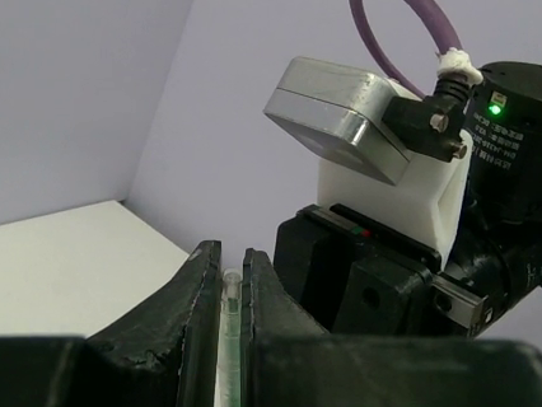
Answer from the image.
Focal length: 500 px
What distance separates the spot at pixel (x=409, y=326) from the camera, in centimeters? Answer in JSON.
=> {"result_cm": 15.7}
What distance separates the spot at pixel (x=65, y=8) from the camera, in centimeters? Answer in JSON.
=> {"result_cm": 67.7}
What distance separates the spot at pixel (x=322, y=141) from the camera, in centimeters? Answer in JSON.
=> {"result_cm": 16.1}
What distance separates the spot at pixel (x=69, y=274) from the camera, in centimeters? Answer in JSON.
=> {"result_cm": 74.2}
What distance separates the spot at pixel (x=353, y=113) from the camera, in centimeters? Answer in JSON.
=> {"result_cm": 14.5}
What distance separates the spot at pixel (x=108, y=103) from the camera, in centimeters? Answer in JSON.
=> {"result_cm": 85.1}
